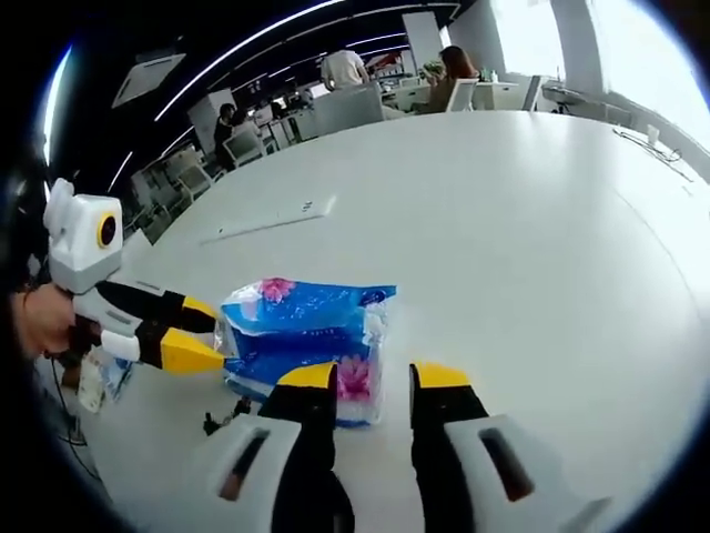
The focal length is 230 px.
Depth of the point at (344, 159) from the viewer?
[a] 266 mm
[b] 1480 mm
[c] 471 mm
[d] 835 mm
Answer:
c
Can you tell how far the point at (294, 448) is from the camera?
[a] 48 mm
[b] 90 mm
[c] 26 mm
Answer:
a
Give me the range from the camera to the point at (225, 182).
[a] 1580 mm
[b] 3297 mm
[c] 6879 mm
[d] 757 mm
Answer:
d
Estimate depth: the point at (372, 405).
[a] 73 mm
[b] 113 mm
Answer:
b
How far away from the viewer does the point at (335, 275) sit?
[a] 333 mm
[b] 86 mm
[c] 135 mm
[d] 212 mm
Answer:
d
